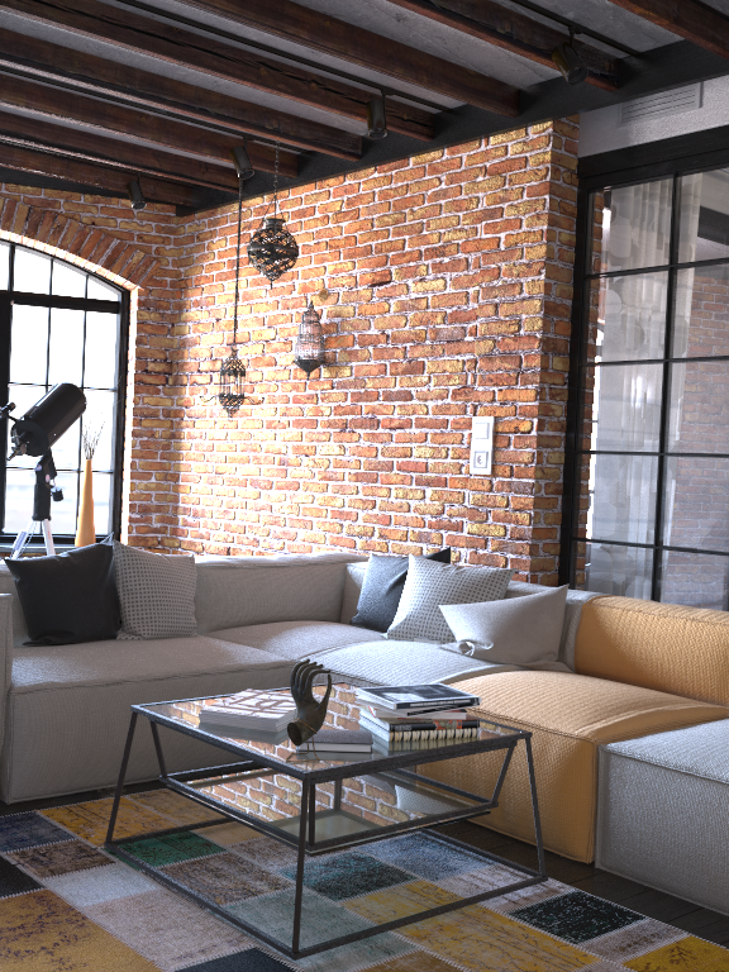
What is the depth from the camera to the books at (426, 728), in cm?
291.5
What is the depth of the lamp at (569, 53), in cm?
407.9
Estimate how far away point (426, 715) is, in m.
2.925
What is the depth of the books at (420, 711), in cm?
291.6
